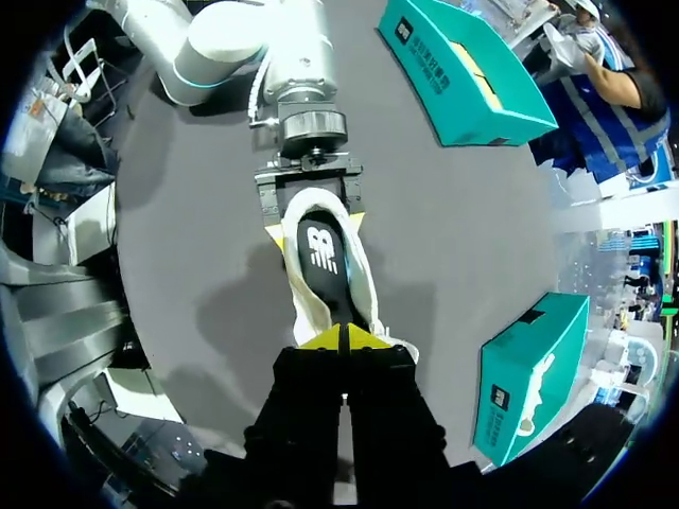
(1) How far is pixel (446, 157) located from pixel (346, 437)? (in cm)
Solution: My estimate is 54.8 centimetres.
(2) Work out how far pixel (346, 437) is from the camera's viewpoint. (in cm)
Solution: 30.1 centimetres, roughly.
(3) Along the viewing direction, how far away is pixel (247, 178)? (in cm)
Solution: Its depth is about 29.8 centimetres.
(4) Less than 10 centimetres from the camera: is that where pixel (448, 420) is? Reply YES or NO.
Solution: NO
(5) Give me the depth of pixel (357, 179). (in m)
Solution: I'd estimate 0.285 metres.
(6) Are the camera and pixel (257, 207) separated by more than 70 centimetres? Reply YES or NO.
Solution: NO
